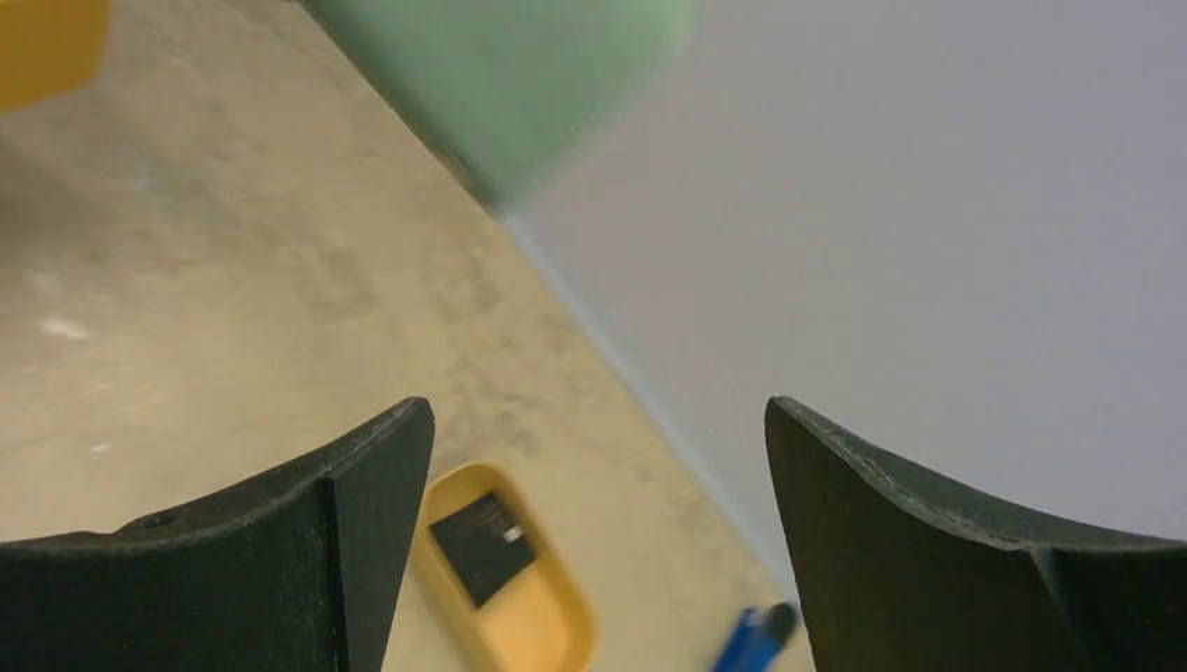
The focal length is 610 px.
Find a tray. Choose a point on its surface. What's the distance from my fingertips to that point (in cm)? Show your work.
Where the fingertips would meet: pixel (598, 408), depth ≈ 15.0 cm
Tray: pixel (560, 625), depth ≈ 52.5 cm
Ahead = object depth - fingertip depth = 52.5 - 15.0 = 37.5 cm
Right of the fingertips ≈ -3.7 cm
Down from the fingertips ≈ 22.6 cm
Straight-line distance = √(ahead² + right² + down²) = √(37.5² + (-3.7)² + 22.6²) = 43.9 cm
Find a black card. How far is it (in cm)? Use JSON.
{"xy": [480, 546], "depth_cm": 48.7}
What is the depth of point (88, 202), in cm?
44.1
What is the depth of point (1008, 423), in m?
0.616
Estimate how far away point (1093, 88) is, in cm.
49.9
